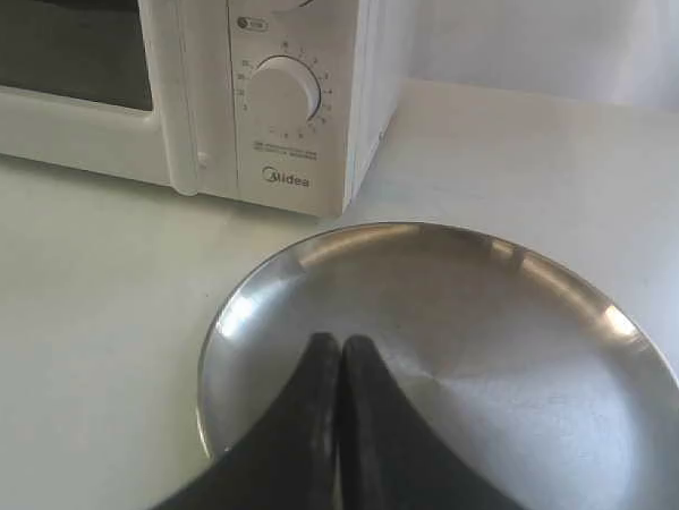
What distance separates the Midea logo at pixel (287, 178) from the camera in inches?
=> about 16.4 inches
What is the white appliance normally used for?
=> It is normally used for heating or cooking food.
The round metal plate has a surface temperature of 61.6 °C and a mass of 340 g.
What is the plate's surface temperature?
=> 61.6 °C
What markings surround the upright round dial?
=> Small numbers and tick marks
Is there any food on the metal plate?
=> No, it's empty.
